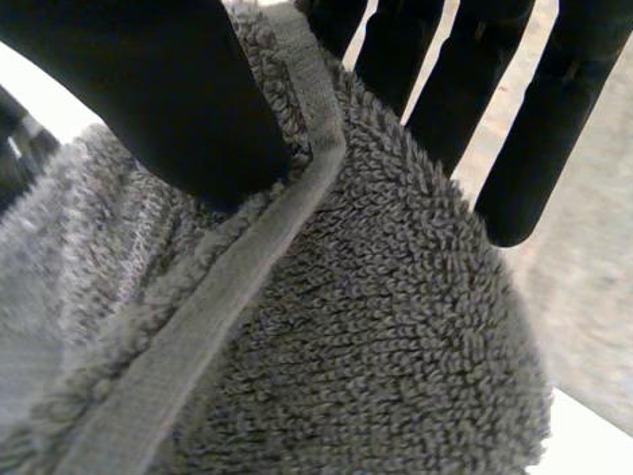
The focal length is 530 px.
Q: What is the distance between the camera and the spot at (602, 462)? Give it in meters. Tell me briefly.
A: The camera is separated from the spot at (602, 462) by 0.525 meters.
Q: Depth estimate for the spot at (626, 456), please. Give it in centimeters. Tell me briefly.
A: Measured from the camera, the spot at (626, 456) is 56.0 centimeters away.
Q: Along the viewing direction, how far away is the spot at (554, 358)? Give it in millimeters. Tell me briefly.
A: The spot at (554, 358) lies at roughly 672 millimeters from the camera.
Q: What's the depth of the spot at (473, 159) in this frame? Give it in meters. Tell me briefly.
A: The z-distance from the camera to the spot at (473, 159) is 0.736 meters.
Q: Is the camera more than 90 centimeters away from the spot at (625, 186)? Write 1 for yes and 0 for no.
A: 0
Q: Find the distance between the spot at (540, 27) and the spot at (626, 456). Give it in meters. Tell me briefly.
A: Between the spot at (540, 27) and the spot at (626, 456), the distance is 0.527 meters.
